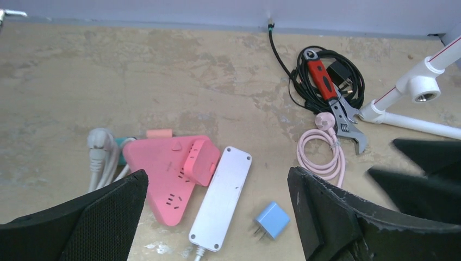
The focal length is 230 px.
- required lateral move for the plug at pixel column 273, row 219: right
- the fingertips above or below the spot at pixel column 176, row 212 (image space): above
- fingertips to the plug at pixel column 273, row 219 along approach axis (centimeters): 6.0
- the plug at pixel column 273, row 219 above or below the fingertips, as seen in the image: below
